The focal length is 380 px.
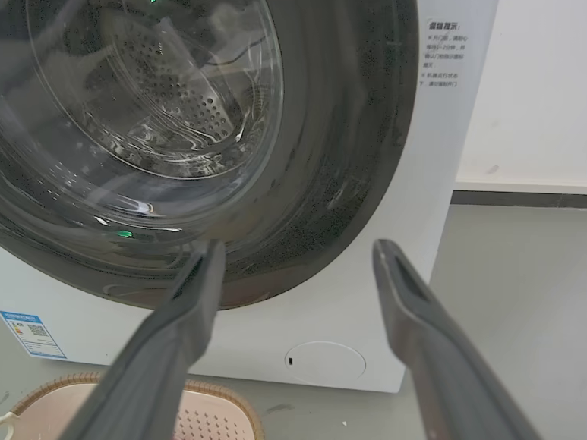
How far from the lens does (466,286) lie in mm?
778

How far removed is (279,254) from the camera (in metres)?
0.38

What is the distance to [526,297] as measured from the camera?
741 millimetres

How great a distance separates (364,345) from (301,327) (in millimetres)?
90

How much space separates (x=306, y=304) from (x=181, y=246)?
168 millimetres

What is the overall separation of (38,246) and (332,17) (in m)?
0.39

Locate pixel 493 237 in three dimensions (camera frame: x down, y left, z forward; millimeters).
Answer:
(42, -485, 910)

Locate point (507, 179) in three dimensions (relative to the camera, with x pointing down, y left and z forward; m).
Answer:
(-0.105, -0.549, 0.968)

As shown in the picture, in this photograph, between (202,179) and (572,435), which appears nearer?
(202,179)

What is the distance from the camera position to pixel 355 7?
24.1cm

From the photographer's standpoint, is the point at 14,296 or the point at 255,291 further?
the point at 14,296

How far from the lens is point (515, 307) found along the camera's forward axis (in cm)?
72.2

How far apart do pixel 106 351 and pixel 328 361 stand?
0.35 metres

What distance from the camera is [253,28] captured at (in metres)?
0.31

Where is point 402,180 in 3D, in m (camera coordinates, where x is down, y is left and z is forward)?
(-0.036, -0.101, 0.353)

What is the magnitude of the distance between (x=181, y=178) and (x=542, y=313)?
70.2 centimetres

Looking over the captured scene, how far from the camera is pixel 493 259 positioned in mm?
843

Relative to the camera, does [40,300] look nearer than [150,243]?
No

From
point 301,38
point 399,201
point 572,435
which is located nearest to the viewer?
point 301,38

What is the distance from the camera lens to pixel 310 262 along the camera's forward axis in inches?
14.54

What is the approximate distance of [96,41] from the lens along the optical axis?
1.189 feet

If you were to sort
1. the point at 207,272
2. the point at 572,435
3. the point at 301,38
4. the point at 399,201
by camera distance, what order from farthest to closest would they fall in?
1. the point at 572,435
2. the point at 399,201
3. the point at 301,38
4. the point at 207,272

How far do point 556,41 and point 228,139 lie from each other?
2.556 ft
